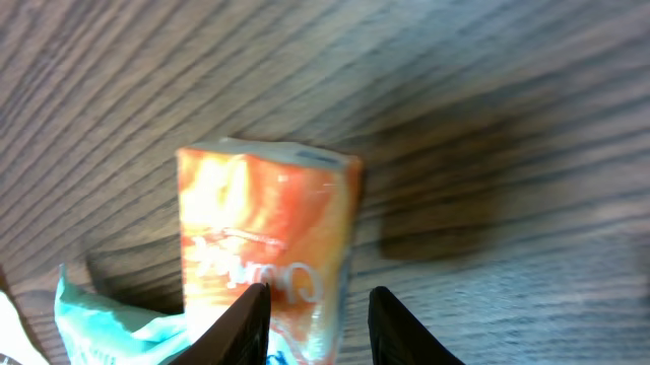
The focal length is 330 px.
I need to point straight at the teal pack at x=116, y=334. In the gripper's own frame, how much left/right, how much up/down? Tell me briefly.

Go 7.5 cm left and 3.0 cm down.

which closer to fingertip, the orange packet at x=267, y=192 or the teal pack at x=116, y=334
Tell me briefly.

Closer one's the orange packet.

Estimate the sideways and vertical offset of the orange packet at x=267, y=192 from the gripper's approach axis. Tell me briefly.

The gripper should go 1.4 cm left and 3.3 cm up.

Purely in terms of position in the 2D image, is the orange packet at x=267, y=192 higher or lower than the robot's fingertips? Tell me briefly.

In the 2D image, the orange packet at x=267, y=192 appears higher than the robot's fingertips.

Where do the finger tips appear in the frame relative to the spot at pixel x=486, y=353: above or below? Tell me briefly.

In the frame, the finger tips are above the spot at pixel x=486, y=353.

